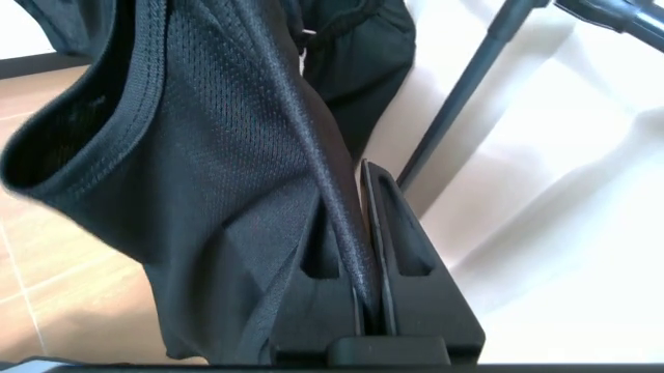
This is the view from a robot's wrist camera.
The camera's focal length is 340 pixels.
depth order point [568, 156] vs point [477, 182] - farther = Point [477, 182]
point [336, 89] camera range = 23.2 inches
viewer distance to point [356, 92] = 24.1 inches
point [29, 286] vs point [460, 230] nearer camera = Point [460, 230]
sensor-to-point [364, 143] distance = 29.9 inches
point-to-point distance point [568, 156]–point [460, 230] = 10.2 inches
